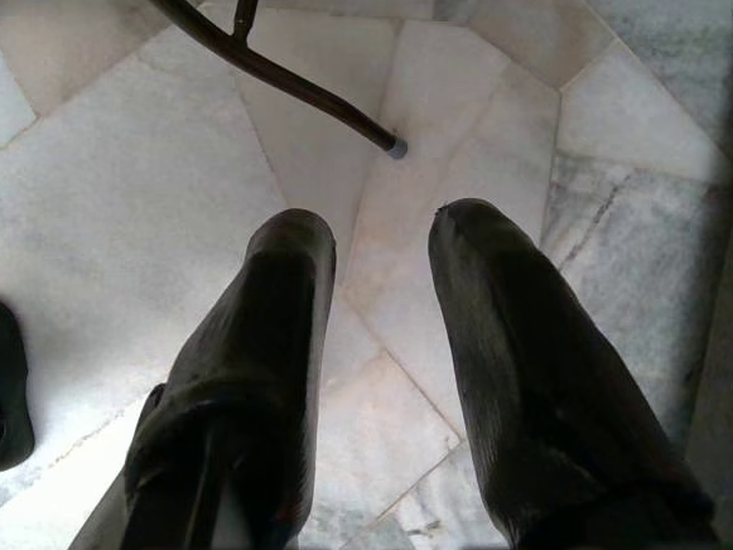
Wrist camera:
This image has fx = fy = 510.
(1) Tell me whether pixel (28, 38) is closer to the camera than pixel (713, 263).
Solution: Yes.
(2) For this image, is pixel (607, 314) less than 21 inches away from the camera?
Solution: No.
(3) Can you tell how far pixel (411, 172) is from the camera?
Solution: Pixel (411, 172) sits about 25.6 inches away.
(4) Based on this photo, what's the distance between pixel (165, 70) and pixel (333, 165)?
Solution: It's about 9.0 inches.
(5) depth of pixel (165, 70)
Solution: About 23.7 inches from the camera.
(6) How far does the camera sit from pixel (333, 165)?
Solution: It's 25.0 inches away.
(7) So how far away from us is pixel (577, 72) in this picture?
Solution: Its depth is about 26.6 inches.
